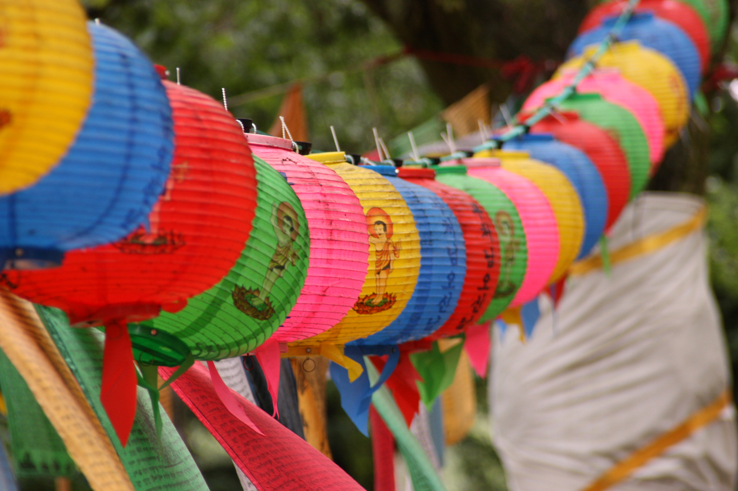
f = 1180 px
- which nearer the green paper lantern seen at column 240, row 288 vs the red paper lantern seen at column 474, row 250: green paper lantern
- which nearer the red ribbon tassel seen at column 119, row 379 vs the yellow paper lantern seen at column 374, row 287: red ribbon tassel
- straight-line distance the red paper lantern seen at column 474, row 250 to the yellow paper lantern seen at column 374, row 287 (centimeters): 22.3
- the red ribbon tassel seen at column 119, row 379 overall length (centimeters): 13.0
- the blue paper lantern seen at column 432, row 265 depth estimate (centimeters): 157.9
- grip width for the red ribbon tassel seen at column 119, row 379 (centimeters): 3.4
